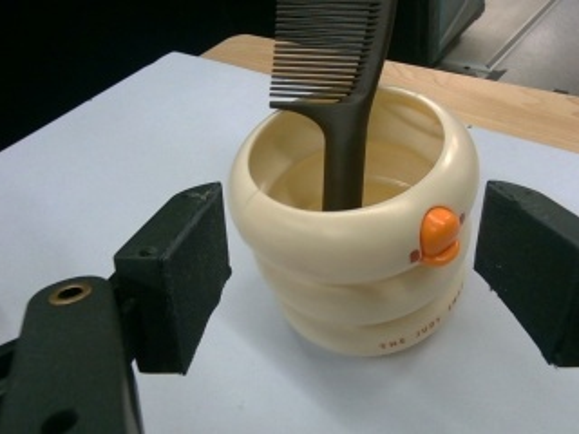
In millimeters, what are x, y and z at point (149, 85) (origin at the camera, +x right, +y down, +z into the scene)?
(-158, -149, 461)

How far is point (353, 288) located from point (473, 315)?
0.280 ft

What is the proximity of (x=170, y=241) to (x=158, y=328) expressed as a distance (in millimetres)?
17

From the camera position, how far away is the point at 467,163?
138 millimetres

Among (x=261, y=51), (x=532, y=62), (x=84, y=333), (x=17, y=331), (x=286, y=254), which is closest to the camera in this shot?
(x=84, y=333)

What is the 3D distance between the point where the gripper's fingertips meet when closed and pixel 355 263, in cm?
2.6

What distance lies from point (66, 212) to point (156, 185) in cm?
7.6

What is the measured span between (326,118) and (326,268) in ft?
0.23

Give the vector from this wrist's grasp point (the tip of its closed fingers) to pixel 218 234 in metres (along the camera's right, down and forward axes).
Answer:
(-0.037, -0.002, -0.011)

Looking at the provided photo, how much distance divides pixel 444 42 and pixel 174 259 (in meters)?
1.75

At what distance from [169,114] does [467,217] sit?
341mm

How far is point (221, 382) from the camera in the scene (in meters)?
0.21

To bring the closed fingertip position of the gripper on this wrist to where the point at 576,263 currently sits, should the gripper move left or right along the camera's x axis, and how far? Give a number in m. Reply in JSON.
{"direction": "right", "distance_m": 0.034}

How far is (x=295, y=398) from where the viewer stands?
0.626 feet

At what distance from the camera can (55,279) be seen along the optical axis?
0.936 ft

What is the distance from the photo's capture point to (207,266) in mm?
93

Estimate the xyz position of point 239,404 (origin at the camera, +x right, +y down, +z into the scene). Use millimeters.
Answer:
(-24, 92, 196)

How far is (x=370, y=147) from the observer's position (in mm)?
209

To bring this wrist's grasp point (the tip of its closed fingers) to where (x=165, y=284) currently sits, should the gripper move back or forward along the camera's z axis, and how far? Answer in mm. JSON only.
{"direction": "back", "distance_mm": 37}

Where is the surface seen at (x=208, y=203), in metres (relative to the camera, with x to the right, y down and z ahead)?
(-0.019, -0.003, 0.095)

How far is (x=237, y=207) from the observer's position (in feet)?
0.50

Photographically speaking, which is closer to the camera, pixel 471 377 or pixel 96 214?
pixel 471 377

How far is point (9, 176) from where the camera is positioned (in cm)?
39.1

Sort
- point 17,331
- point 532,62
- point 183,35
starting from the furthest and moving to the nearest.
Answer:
1. point 532,62
2. point 183,35
3. point 17,331

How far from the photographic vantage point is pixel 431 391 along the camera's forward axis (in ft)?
0.58

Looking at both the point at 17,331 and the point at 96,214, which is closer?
the point at 17,331

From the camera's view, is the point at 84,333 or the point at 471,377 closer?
the point at 84,333
